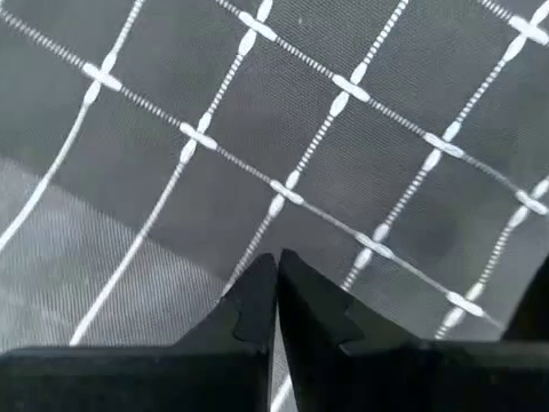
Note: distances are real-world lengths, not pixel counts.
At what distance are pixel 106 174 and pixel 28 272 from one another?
1.49 inches

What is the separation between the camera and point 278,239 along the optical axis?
113 millimetres

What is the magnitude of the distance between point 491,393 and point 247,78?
0.297 ft

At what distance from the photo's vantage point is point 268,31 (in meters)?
0.104

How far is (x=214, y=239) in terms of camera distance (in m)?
0.108

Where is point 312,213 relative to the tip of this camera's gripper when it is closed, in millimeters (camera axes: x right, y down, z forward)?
(10, -17, 4)

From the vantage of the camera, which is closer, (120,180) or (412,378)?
(412,378)

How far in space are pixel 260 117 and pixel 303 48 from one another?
23 mm

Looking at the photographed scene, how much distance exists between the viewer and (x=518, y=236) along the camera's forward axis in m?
0.125

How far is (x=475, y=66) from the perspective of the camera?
115 millimetres

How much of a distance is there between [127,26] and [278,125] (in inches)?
1.95

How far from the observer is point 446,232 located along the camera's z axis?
0.398ft

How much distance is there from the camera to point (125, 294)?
4.24 inches

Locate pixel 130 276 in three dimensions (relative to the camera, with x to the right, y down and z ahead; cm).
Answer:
(-4.3, 2.1, 10.7)

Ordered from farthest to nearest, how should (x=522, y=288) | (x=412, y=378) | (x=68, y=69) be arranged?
(x=522, y=288), (x=68, y=69), (x=412, y=378)

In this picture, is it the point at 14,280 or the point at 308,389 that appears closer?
the point at 308,389

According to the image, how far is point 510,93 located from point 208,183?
9.6cm

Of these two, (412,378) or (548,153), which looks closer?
(412,378)

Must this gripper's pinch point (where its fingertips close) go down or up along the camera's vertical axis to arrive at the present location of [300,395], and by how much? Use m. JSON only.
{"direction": "down", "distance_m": 0.023}

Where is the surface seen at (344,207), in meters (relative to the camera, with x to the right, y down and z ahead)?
(0.021, 0.001, 0.115)

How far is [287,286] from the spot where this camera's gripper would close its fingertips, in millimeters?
23

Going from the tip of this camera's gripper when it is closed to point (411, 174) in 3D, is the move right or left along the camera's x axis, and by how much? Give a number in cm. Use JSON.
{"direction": "right", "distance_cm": 4.0}

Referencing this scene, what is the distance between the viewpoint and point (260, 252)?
0.369 feet

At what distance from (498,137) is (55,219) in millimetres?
136

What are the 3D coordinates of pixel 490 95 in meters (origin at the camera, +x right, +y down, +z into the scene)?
(0.065, -0.033, 0.117)

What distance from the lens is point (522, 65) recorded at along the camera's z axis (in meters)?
0.118

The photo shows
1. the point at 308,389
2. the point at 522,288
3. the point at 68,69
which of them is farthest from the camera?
the point at 522,288
